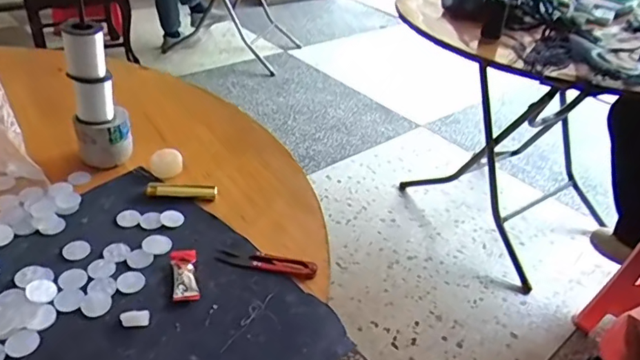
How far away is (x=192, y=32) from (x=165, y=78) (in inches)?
68.89

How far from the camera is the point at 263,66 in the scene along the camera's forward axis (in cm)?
239.7

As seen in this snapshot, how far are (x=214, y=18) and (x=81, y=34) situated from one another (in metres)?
1.992

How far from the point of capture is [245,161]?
668 millimetres

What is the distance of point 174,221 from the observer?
0.561 m

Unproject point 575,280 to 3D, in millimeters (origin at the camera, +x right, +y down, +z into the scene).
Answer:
(826, 324, 1629)

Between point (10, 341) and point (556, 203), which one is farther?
point (556, 203)

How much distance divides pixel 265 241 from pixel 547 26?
1275 millimetres

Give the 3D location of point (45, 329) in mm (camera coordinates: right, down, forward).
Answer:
(-237, 129, 435)

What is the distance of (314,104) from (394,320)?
3.630 ft

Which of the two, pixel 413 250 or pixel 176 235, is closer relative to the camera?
pixel 176 235

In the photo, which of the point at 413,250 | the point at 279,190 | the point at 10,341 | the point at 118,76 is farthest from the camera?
the point at 413,250

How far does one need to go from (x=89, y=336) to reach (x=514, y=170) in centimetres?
199.0

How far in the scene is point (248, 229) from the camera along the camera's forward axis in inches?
22.28

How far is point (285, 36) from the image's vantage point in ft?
8.536

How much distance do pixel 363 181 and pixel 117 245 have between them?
1390 millimetres

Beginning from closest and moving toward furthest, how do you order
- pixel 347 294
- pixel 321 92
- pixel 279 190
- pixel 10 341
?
pixel 10 341 → pixel 279 190 → pixel 347 294 → pixel 321 92

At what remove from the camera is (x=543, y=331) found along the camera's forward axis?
4.693 feet

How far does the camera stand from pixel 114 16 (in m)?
2.317

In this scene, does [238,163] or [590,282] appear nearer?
[238,163]

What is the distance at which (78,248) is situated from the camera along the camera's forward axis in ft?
1.682

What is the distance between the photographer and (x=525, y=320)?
1453 mm

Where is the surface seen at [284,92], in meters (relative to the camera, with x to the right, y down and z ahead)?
(-0.158, -0.388, 2.240)
